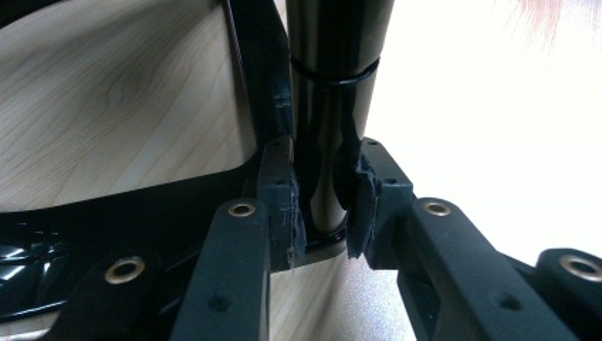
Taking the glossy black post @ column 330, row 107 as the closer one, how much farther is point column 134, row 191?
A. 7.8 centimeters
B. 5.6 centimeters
B
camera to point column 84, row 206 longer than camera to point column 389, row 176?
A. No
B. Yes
B
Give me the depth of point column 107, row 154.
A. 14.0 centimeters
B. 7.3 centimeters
A
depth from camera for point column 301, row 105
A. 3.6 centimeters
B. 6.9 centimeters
B
